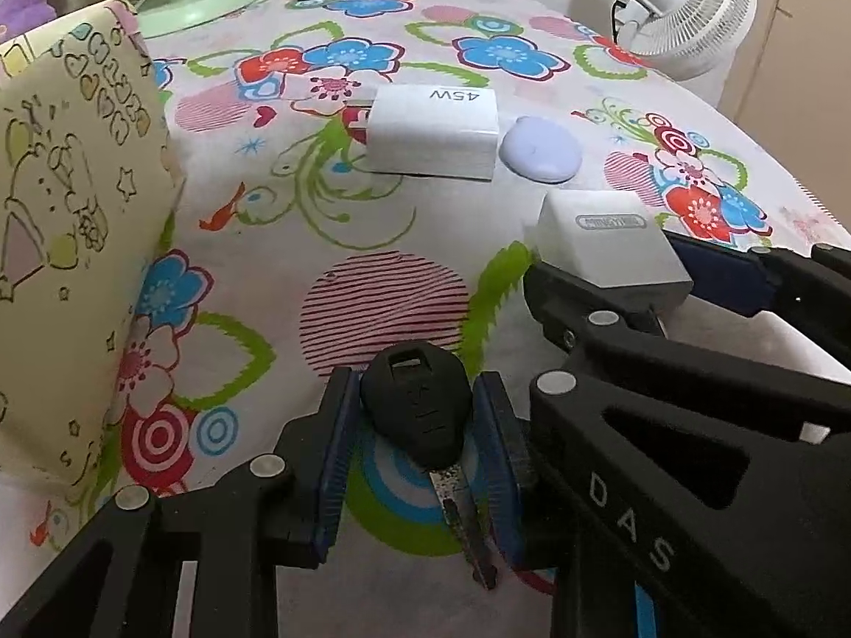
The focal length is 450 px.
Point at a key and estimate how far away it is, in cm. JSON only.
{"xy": [415, 393], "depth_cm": 12.1}
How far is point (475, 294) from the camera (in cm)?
15.4
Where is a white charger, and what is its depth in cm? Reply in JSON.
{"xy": [420, 130], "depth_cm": 18.1}
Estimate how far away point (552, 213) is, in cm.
14.2
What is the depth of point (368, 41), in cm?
30.8
